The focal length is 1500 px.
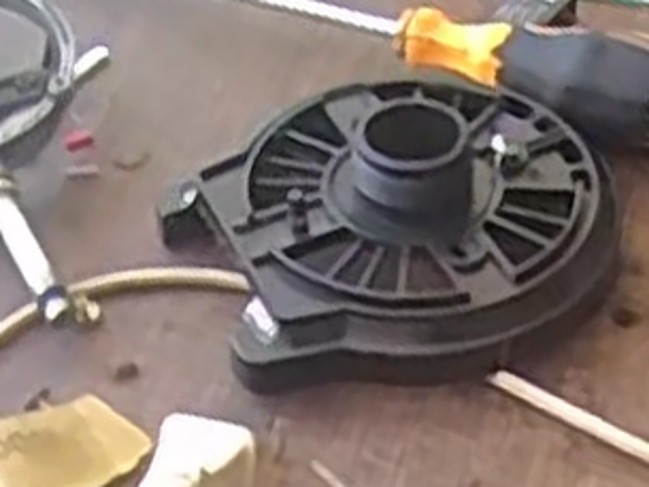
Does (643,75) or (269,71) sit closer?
(643,75)

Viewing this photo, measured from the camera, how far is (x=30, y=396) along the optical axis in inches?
16.53

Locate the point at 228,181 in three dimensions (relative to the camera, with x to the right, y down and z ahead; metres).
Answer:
(-0.029, -0.019, 0.456)

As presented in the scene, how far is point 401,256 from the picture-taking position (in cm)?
42.9

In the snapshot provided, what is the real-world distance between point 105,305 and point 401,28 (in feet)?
0.474

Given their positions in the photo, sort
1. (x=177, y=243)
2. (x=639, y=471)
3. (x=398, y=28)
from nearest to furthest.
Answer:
(x=639, y=471) → (x=177, y=243) → (x=398, y=28)

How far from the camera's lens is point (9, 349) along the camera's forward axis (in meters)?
0.429

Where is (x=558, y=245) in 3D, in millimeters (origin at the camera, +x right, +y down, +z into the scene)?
(65, 1, 419)

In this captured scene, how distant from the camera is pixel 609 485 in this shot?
1.288ft

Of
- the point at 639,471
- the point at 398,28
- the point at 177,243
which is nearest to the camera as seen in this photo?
the point at 639,471

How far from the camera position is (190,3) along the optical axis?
1.805ft

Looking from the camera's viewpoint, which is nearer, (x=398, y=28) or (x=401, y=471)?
(x=401, y=471)

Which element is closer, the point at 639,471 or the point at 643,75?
the point at 639,471

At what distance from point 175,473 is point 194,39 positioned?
0.223 m

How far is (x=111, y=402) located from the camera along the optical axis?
0.419m

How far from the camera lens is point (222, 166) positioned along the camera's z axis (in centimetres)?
45.9

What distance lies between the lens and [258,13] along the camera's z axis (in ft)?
1.775

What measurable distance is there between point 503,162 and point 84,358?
5.36 inches

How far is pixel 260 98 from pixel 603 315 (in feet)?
0.496

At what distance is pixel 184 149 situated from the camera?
497 mm

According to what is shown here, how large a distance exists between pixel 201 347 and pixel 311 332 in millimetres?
38

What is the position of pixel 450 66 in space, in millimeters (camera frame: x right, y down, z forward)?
(42, -59, 503)

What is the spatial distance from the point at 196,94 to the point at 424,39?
83 mm
